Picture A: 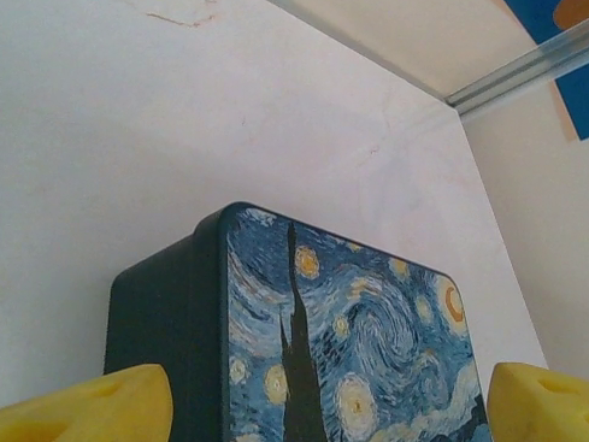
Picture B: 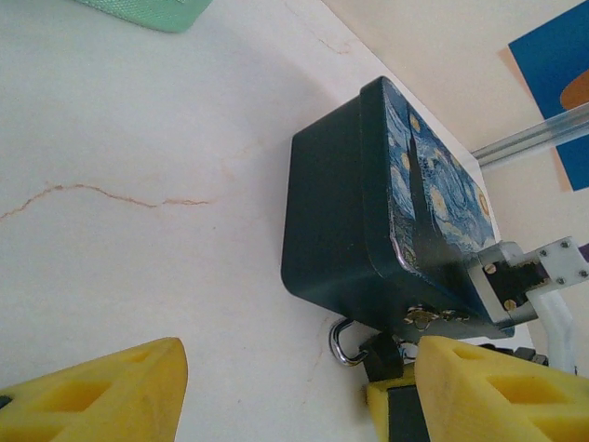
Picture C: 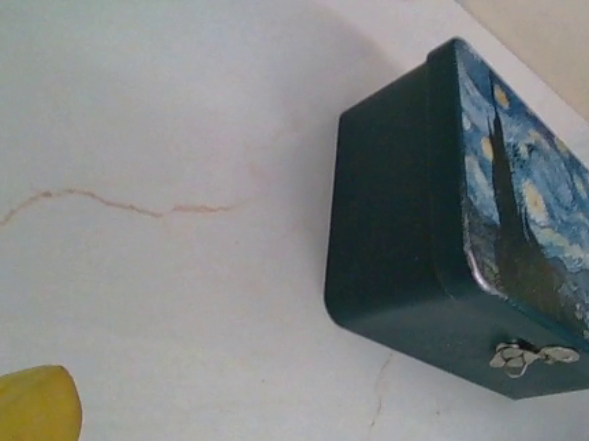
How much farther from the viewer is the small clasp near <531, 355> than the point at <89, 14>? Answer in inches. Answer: 1.4
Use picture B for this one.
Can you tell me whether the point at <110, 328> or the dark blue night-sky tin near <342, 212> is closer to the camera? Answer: point at <110, 328>
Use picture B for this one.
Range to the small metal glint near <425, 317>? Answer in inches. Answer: 8.8
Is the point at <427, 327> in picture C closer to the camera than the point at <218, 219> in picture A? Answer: No
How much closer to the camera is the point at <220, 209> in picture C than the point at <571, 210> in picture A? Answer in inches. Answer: 16.1
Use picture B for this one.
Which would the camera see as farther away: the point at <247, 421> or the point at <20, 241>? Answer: point at <247, 421>
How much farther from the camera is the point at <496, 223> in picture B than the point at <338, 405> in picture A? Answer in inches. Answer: 20.8
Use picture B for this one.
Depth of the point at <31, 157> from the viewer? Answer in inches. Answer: 5.3
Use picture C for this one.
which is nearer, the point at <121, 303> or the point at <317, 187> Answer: point at <121, 303>
